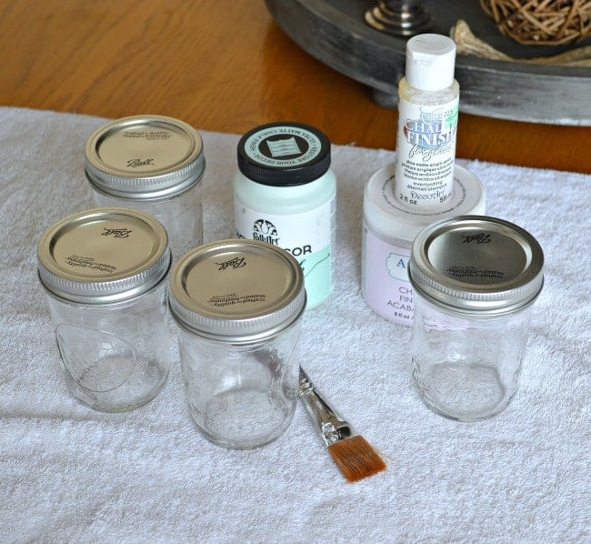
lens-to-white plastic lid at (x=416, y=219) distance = 34 inches
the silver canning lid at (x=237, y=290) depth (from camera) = 32 inches
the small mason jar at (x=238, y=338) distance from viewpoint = 31 inches
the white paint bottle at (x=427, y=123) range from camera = 34 inches
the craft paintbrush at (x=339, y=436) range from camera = 33 inches
